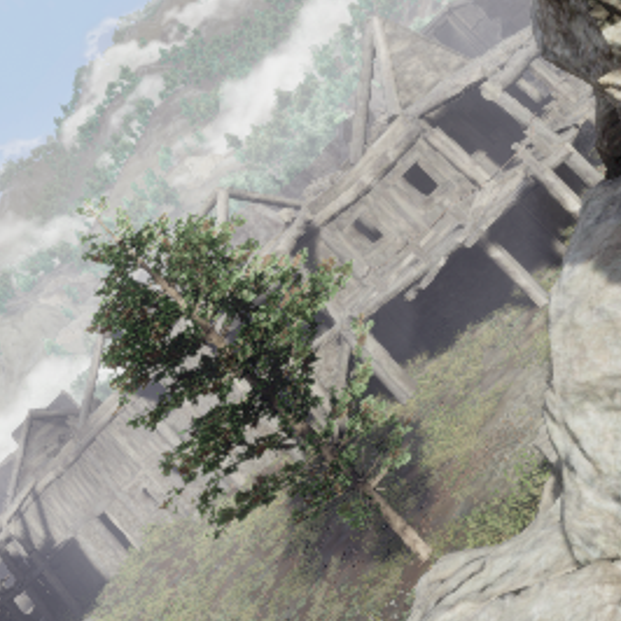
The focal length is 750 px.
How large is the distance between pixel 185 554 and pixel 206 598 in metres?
6.14

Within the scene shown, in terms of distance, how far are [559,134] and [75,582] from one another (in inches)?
1223

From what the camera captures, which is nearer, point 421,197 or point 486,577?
point 486,577

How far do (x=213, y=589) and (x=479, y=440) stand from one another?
1053 cm

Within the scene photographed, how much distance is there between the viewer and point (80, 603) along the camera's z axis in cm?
3633

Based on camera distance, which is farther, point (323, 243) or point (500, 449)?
point (323, 243)

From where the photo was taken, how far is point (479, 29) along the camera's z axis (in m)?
67.9

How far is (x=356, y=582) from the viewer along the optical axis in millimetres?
14897

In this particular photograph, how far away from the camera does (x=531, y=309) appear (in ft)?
62.0

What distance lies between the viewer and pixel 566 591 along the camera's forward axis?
22.0ft

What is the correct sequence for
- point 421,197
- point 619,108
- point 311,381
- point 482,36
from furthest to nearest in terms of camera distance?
1. point 482,36
2. point 421,197
3. point 311,381
4. point 619,108

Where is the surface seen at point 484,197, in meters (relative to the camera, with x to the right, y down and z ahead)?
(4.42, -2.99, 19.10)

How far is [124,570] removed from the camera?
33080mm

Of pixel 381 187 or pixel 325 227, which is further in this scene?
pixel 325 227

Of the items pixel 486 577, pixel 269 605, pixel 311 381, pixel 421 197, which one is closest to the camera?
pixel 486 577

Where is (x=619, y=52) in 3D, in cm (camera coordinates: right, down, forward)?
(214, -181, 509)

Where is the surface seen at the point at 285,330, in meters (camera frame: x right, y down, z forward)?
(-0.43, 0.26, 12.76)

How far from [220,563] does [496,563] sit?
1675 centimetres

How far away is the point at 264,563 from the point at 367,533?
199 inches

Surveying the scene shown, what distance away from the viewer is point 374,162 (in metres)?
21.1

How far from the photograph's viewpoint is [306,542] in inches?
738

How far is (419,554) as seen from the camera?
1337cm

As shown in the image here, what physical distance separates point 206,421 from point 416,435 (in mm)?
6999
